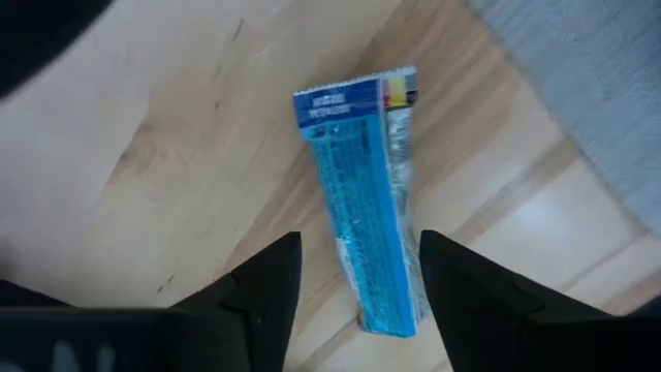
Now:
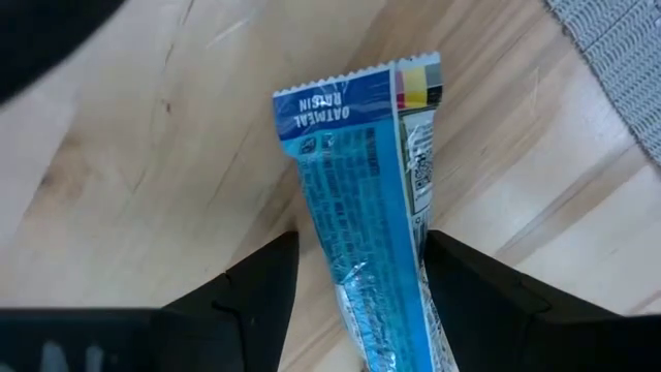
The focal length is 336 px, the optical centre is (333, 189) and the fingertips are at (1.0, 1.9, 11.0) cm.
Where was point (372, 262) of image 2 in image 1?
[365, 220]
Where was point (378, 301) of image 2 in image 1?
[370, 250]
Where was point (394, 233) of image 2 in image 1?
[380, 196]
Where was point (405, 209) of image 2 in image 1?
[388, 179]
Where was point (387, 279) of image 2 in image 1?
[376, 233]
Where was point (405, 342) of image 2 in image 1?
[390, 284]
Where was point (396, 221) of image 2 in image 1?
[381, 188]
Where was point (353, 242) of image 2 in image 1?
[351, 203]
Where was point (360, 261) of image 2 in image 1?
[357, 218]
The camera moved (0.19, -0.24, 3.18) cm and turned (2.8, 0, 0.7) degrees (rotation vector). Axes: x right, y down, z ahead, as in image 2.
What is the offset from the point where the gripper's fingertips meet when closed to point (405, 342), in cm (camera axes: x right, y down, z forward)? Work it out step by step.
In image 1: (390, 284)
Lens distortion: small
Without the rotation = (390, 284) rotated by (-2.8, 0, -0.7) degrees = (392, 301)
Parallax in y = 301 - 342 = -41 px
Pixels from centre = 301 - 189 = 112 px
Depth = (focal length × move down - pixels from centre × move ahead) / parallax = (336 × (-0.24) - 112 × 3.18) / (-41) = (-80.64 - 356.16) / (-41) = -436.8 / (-41) = 10.7 cm
Right of the camera = (x - centre x) × depth / focal length = (405 - 333) × 10.7 / 336 = 2.3 cm
Down from the camera = (y - centre y) × depth / focal length = (342 - 189) × 10.7 / 336 = 4.9 cm
Offset = (right, down, depth) - fingertips = (2.3, 4.9, 10.7) - (1.0, 1.9, 11.0) = (1.3, 3.0, -0.3) cm
Would the fingertips close on that exact spot? no
